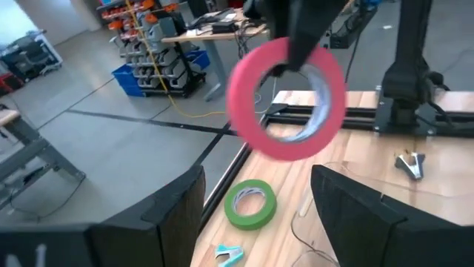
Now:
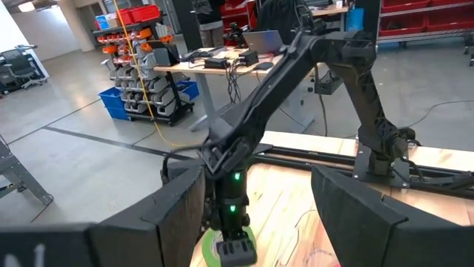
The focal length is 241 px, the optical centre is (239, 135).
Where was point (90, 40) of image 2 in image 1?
[96, 18]
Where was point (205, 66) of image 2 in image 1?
[213, 31]
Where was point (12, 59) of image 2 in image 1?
[26, 47]
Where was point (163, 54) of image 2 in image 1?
[169, 24]
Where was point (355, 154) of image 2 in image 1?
[375, 106]
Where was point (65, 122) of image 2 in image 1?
[85, 103]
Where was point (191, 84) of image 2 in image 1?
[201, 53]
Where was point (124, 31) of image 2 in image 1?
[126, 3]
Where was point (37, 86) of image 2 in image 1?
[53, 71]
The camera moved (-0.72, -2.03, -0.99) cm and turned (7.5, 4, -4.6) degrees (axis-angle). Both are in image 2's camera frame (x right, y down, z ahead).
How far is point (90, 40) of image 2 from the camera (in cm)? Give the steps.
Same point in image 1: (96, 18)
Lens distortion: small
Corrected for the turn = (96, 18) rotated by (-7.5, -4, 4.6) degrees = (90, 40)
Parallax in x = 90 - 90 = 0 px, too small to triangulate
Depth ≈ 628.2 cm
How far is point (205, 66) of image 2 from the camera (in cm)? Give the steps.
Same point in image 1: (213, 31)
Lens distortion: small
Corrected for the turn = (213, 31) rotated by (-7.5, -4, 4.6) degrees = (204, 64)
Parallax in y = 64 - 66 = -2 px, too small to triangulate
Depth ≈ 222.2 cm
